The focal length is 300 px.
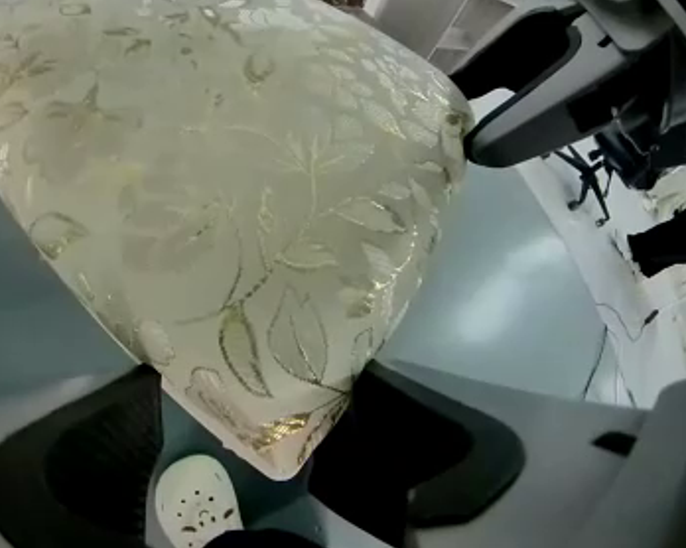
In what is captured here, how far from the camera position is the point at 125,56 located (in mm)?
76

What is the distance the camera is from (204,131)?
0.09 m

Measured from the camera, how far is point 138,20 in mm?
81

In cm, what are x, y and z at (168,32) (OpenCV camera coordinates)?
(-6.9, -10.3, 8.6)

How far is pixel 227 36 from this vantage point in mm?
97

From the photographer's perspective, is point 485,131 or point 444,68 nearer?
point 485,131

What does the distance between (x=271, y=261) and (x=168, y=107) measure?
0.220 ft

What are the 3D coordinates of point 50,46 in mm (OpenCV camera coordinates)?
(-117, -94, 61)

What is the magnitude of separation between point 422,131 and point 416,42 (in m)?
1.34

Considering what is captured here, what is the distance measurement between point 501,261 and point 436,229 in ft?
2.55

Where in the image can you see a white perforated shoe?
(194,507)

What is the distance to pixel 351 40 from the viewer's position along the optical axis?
0.13 metres

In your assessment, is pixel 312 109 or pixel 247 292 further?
pixel 312 109

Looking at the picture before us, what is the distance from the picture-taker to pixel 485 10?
1199mm

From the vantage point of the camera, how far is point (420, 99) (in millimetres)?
130

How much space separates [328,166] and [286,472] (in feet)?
0.32

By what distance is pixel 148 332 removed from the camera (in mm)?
67
